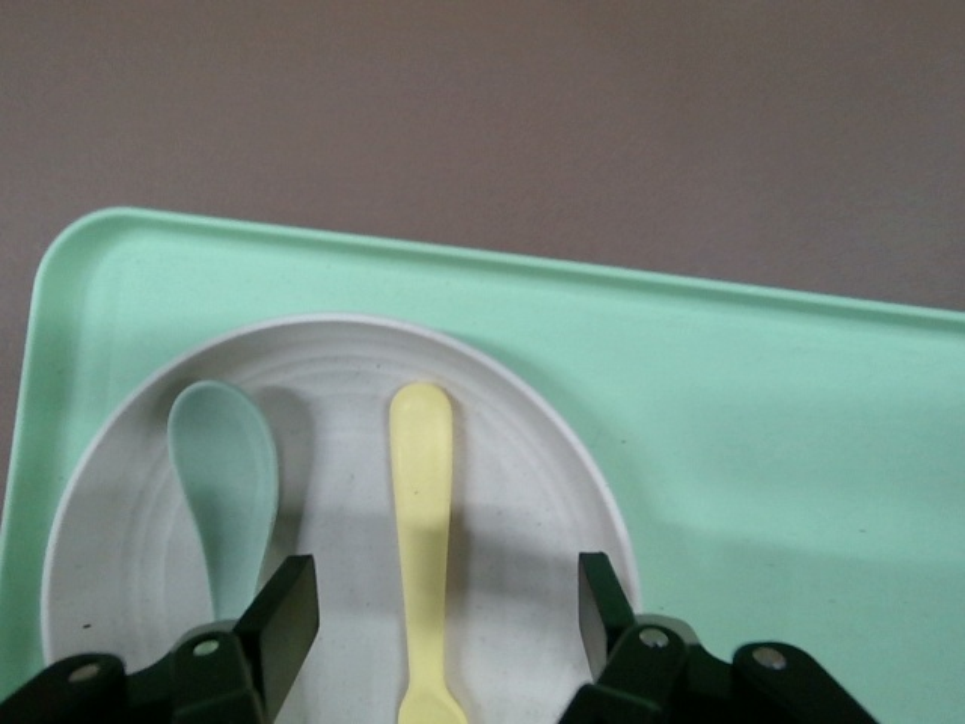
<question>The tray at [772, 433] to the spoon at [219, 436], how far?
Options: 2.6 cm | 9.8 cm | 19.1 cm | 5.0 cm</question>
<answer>19.1 cm</answer>
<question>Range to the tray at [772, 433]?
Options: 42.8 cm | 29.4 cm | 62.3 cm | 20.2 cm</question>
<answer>20.2 cm</answer>
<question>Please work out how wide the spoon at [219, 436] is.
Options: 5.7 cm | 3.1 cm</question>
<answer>3.1 cm</answer>
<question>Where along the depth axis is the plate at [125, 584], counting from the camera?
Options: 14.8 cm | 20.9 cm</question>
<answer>20.9 cm</answer>
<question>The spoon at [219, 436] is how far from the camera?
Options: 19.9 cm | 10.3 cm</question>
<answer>19.9 cm</answer>
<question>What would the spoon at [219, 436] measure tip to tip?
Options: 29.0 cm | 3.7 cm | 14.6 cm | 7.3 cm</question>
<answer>7.3 cm</answer>
